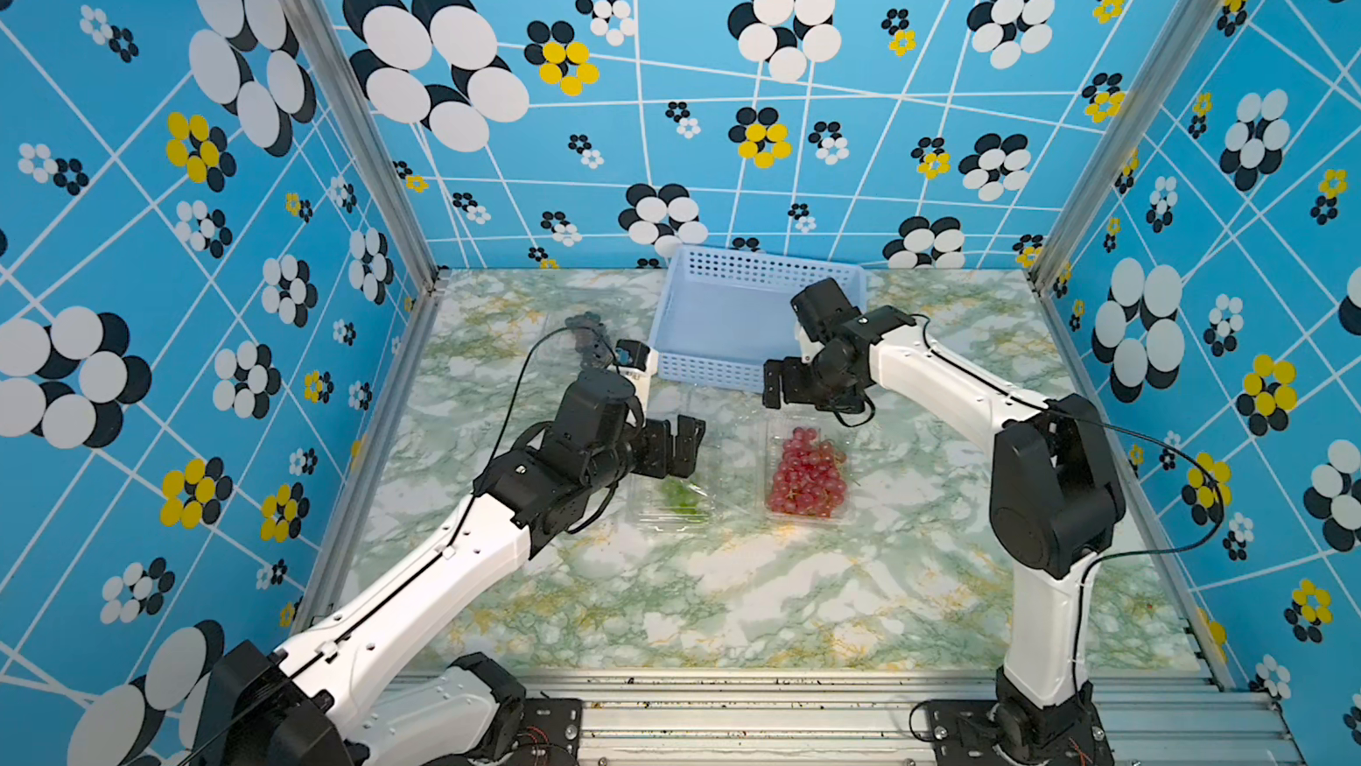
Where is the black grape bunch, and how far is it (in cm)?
(588, 335), 109.4 cm
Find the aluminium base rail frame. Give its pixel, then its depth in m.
(859, 731), 0.769 m
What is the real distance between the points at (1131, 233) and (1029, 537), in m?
0.72
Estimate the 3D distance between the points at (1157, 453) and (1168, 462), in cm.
1.8
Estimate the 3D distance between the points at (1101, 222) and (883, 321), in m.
0.65
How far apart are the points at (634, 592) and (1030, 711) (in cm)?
46.9
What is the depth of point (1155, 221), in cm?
97.3
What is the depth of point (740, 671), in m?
0.81
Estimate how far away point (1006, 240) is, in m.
1.21
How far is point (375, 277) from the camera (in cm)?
109.7
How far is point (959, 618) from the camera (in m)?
0.83
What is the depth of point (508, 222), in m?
1.18
